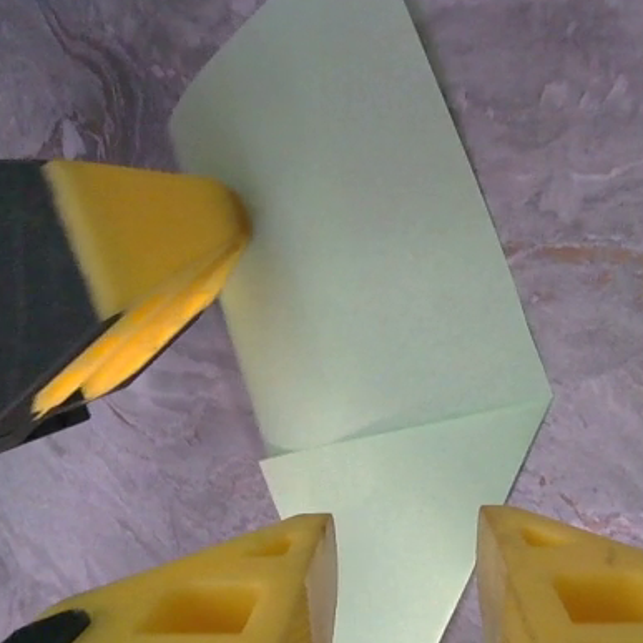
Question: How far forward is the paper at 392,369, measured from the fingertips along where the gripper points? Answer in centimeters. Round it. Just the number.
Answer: 6

